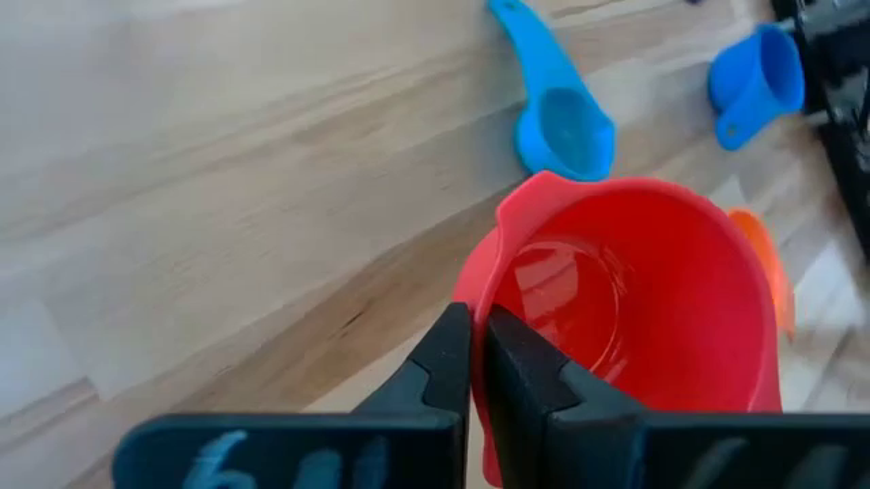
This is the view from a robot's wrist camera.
Were this image turned on its side counterclockwise, would the red cup at (615,260) be shown below or above the light blue cup at (756,74)? -> below
From the camera's view, a person staring at the light blue cup at (756,74) hears 'look at the red cup at (615,260)'. Which way do they turn, left or right? -> left
Using top-left origin pixel coordinates, which of the light blue cup at (756,74) or the red cup at (615,260) has the minimum vertical coordinate? -> the light blue cup
If you spun the picture half a turn, which of the red cup at (615,260) or the light blue cup at (756,74) would sit higher in the frame? -> the red cup
